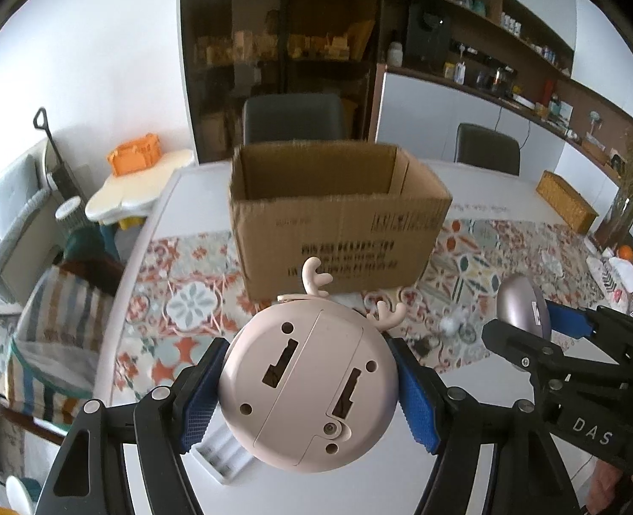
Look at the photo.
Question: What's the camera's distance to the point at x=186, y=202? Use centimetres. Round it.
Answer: The point at x=186, y=202 sits about 49 centimetres away.

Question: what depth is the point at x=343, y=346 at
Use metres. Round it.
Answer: 0.09 metres or so.

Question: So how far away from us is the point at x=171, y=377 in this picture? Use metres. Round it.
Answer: Maybe 0.24 metres.

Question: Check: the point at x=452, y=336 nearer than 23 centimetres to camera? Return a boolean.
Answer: false

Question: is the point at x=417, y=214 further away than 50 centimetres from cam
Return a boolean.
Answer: false

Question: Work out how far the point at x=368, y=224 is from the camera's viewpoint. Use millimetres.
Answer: I'd say 251 millimetres.

